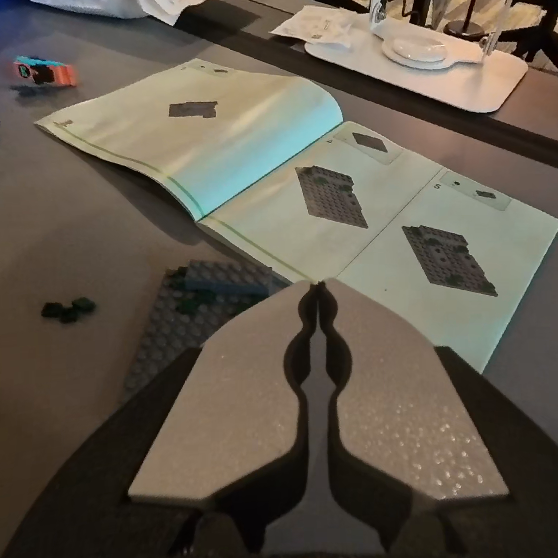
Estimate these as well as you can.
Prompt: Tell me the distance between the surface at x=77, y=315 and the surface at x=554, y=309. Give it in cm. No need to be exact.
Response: 28

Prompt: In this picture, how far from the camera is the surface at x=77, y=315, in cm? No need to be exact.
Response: 23

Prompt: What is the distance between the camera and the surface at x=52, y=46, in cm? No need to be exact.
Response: 46

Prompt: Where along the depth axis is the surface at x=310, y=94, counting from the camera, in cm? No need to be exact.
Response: 35

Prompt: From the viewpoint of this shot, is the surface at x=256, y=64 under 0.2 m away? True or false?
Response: False

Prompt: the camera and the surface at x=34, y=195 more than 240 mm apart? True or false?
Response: True

